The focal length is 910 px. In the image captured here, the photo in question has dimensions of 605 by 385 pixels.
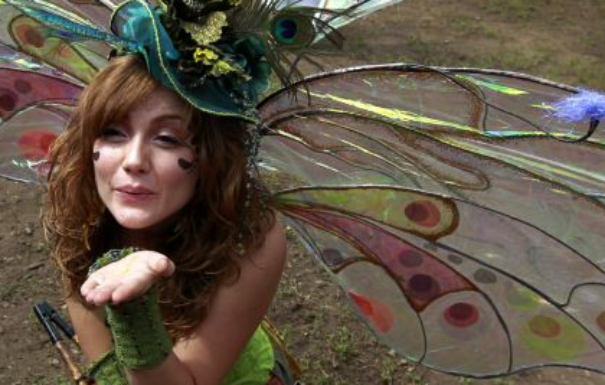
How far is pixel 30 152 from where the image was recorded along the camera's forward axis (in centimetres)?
241

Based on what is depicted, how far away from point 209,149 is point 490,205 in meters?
0.58

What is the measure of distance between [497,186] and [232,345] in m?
0.62

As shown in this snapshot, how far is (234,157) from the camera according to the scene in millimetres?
1890

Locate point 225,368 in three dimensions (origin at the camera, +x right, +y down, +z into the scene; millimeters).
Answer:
(-164, 373, 1913)

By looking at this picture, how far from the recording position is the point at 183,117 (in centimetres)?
183

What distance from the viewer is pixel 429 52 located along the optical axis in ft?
21.6

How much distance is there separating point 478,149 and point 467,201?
0.15m

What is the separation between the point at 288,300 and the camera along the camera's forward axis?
12.3 feet

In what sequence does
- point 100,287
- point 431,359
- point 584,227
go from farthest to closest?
point 431,359 > point 584,227 > point 100,287

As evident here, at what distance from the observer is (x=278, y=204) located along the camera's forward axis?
217 centimetres

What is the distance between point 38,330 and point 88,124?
1688 mm

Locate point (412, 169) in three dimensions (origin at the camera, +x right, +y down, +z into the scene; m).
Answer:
(0.22, -0.05, 1.96)

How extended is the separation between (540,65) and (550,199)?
193 inches

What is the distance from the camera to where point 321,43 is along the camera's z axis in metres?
2.11

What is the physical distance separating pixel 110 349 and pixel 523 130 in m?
1.00

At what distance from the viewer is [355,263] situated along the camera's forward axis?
2.23 m

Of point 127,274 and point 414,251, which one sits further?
point 414,251

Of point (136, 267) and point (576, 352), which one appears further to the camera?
point (576, 352)

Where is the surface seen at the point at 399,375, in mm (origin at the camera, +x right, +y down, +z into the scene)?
(339, 660, 3357)

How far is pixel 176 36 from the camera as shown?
1.83 meters

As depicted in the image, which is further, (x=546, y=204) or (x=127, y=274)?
(x=546, y=204)

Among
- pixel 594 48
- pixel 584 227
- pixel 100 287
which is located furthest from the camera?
pixel 594 48
